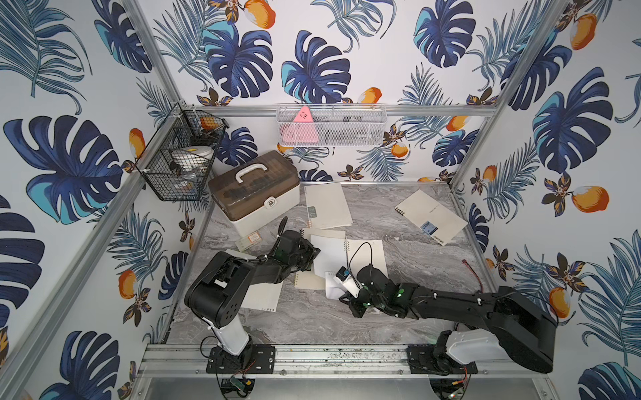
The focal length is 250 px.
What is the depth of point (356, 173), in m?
1.236
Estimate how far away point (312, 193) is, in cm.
119.5
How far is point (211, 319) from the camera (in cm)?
47.1
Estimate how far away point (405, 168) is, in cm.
120.9
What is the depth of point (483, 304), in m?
0.481
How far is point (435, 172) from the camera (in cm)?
123.0
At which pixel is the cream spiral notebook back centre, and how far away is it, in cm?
(326, 207), 114.1 cm
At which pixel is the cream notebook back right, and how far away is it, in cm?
(435, 219), 110.5 cm
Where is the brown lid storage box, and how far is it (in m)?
(252, 193), 0.919 m
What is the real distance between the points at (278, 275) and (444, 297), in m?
0.417
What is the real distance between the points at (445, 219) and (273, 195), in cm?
76.0
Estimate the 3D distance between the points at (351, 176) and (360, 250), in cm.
57.3
